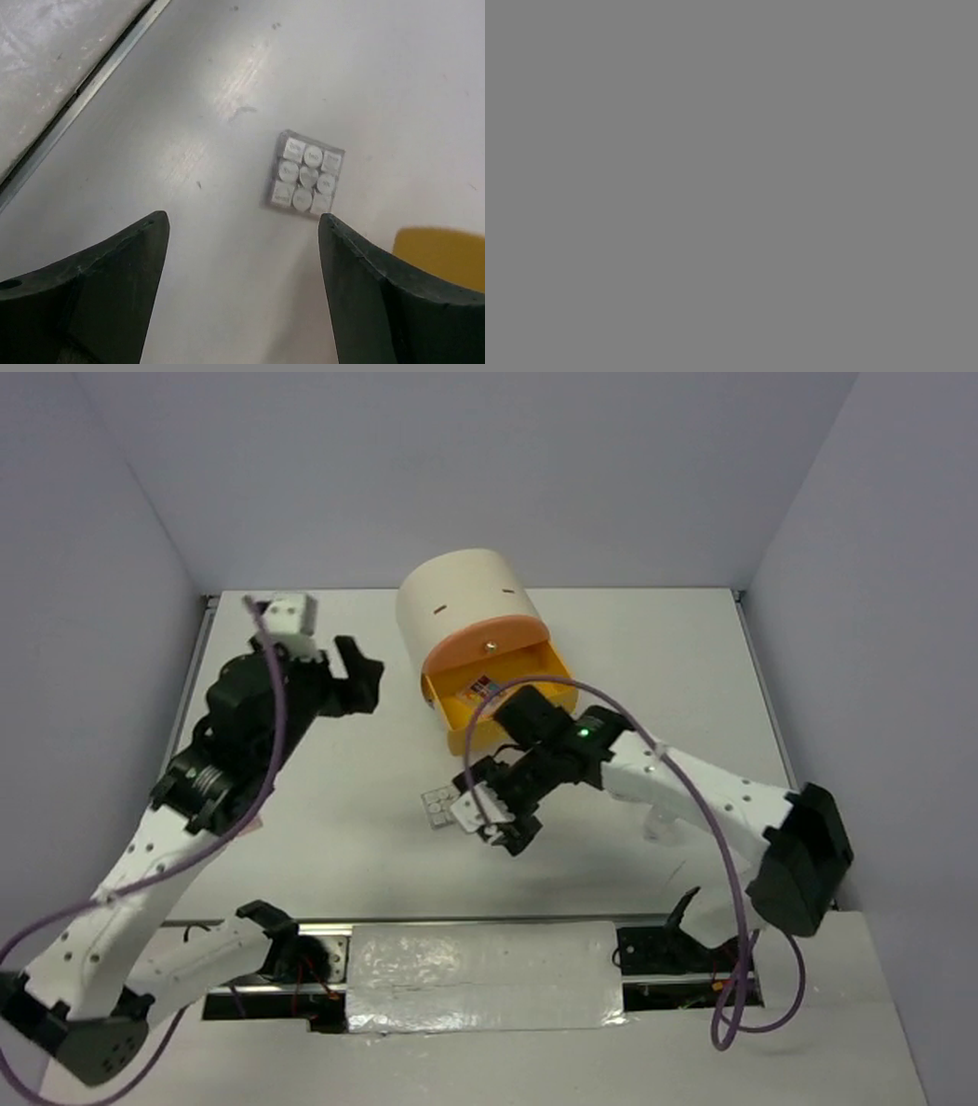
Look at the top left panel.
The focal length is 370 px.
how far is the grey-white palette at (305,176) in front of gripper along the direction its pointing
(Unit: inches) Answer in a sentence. Measured along the approach axis, the fingertips are short of the grey-white palette at (305,176) by 5 inches.
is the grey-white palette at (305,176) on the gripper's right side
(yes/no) Yes
